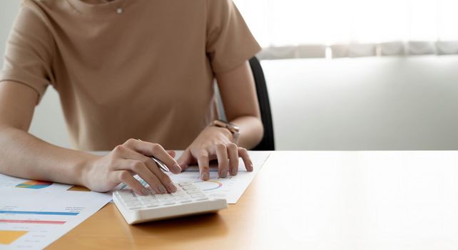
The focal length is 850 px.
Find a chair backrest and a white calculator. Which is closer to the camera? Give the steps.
Chair backrest: pixel (263, 106), depth ≈ 198.2 cm
White calculator: pixel (165, 203), depth ≈ 115.7 cm
Compare the depths: 115.7 < 198.2
Closer: white calculator
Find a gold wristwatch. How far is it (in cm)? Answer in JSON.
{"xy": [228, 127], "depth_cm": 154.9}
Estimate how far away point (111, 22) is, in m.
1.80
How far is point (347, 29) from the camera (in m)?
2.62
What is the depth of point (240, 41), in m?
1.84
